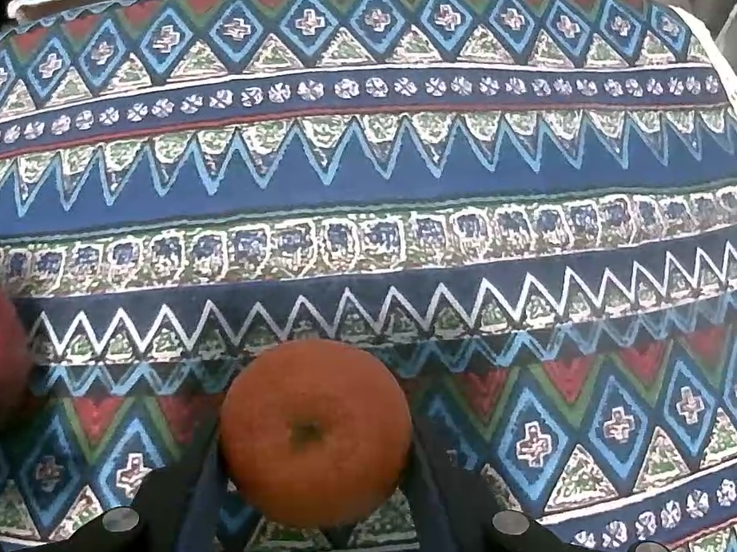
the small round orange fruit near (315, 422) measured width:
1.5in
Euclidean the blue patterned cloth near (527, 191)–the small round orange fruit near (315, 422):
6.2in
